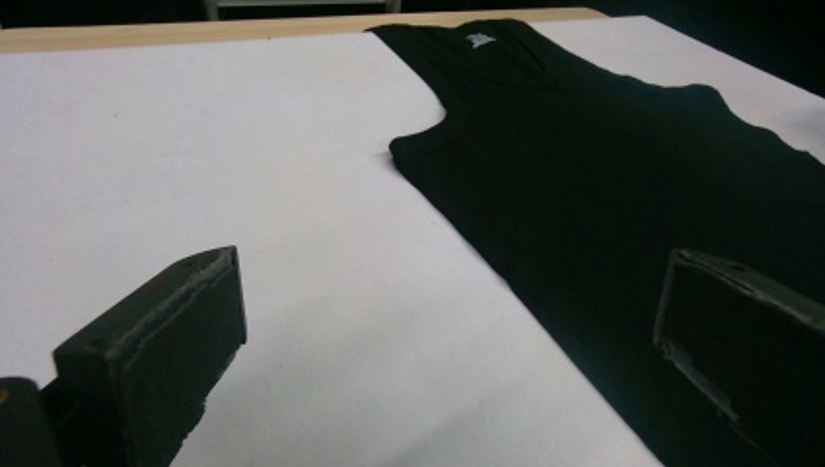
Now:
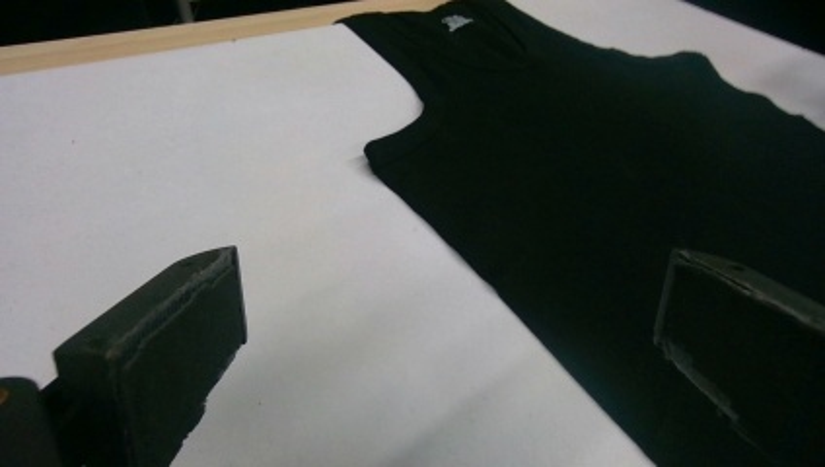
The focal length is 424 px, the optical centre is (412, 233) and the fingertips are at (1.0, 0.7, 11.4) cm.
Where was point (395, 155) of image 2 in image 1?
[418, 153]
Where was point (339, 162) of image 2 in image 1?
[364, 156]
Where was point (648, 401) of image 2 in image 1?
[655, 403]
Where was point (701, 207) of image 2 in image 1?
[706, 225]
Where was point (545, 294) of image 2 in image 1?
[558, 296]
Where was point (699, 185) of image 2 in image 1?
[705, 206]
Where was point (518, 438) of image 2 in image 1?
[528, 433]
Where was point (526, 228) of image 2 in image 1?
[540, 232]
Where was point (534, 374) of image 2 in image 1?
[545, 373]
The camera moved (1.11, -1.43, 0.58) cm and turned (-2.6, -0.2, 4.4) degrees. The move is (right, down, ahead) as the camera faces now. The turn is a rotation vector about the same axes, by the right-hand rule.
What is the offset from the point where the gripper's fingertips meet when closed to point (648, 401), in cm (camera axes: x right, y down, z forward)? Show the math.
In image 1: (655, 403)
Lens distortion: small
With the camera's turn undone = (655, 403) rotated by (2.6, 0.2, -4.4) degrees = (665, 363)
Shift in y = 363 - 401 = -38 px
Pixels from centre = 363 - 233 = 130 px
Depth = (focal length × move down - pixels from centre × move ahead) / shift = (424 × (-1.43) - 130 × 0.58) / (-38) = (-606.32 - 75.4) / (-38) = -681.72 / (-38) = 17.9 cm
Right of the camera ≈ 10.1 cm
Down from the camera ≈ 7.2 cm
From the fingertips = (right, down, depth) - fingertips = (10.1, 7.2, 17.9) - (1.0, 0.7, 11.4) = (9.1, 6.5, 6.5) cm
Is that point where the fingertips would close? no
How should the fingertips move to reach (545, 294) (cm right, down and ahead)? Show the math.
In image 1: (558, 296)
Lens distortion: small
With the camera's turn undone = (558, 296) rotated by (2.6, 0.2, -4.4) degrees = (563, 265)
Shift in y = 265 - 294 = -29 px
Pixels from centre = 265 - 233 = 32 px
Depth = (focal length × move down - pixels from centre × move ahead) / shift = (424 × (-1.43) - 32 × 0.58) / (-29) = (-606.32 - 18.56) / (-29) = -624.88 / (-29) = 21.5 cm
Right of the camera = (x - centre x) × depth / focal length = (545 - 412) × 21.5 / 424 = 6.7 cm
Down from the camera = (y - centre y) × depth / focal length = (294 - 233) × 21.5 / 424 = 3.1 cm
From the fingertips = (right, down, depth) - fingertips = (6.7, 3.1, 21.5) - (1.0, 0.7, 11.4) = (5.7, 2.4, 10.1) cm
Is that point where the fingertips would close? no
